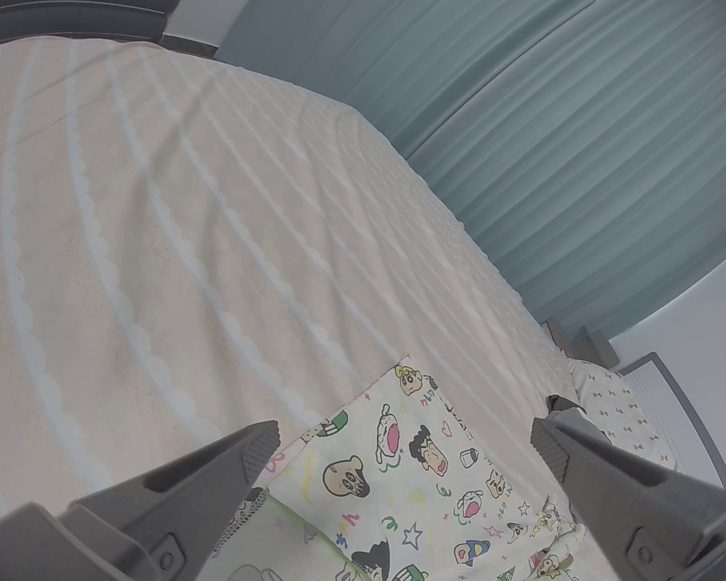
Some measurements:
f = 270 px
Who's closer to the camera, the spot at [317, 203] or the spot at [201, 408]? The spot at [201, 408]
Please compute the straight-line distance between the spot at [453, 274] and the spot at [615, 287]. 133.9 cm
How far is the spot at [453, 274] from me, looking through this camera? 64.8 cm
